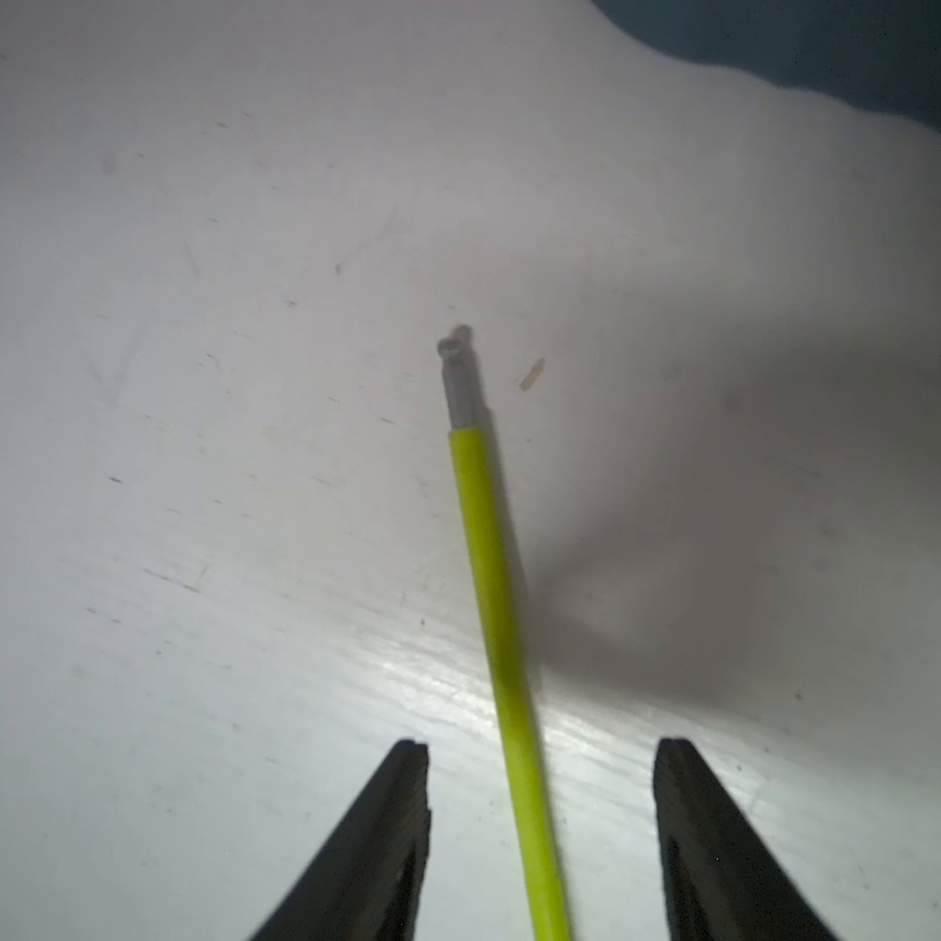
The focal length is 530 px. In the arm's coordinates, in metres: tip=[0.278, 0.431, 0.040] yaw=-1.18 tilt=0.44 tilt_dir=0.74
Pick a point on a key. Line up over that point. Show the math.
Key: pixel (493, 584)
Going straight down, the gripper lands at: (559, 691)
Gap right in the image: about -0.014 m
Gap up in the image: about 0.024 m
Image right, in the arm's axes = (cos(yaw), sin(yaw)) = (cos(-1.18), sin(-1.18)) = (0.381, -0.925)
Image up, in the arm's axes = (-sin(yaw), cos(yaw)) = (0.925, 0.381)
Move = gap right * image right + gap up * image up = -0.014 * (0.381, -0.925) + 0.024 * (0.925, 0.381) = (0.017, 0.022) m
Goal = tip + move = (0.278, 0.431) + (0.017, 0.022) = (0.295, 0.453) m
Length of the move = sqrt(0.017^2 + 0.022^2) = 0.028 m
Lined up before the move (within 0.02 m)? 0.028 >= 0.02, so no
